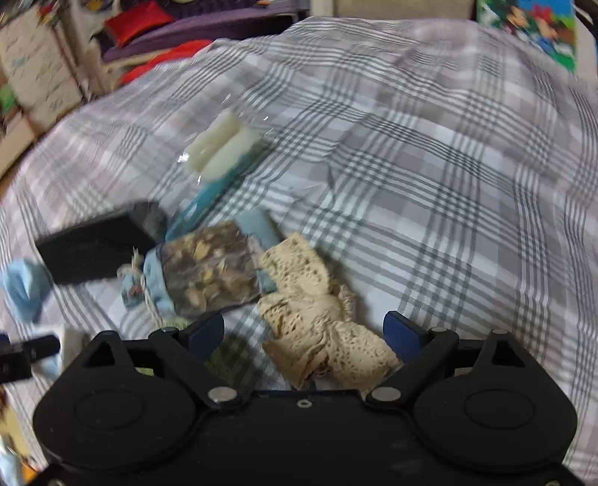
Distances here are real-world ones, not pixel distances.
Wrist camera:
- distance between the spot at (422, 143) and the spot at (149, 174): 32.0 centimetres
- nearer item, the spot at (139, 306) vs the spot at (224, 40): The spot at (139, 306)
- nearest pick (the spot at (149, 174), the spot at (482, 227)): The spot at (482, 227)
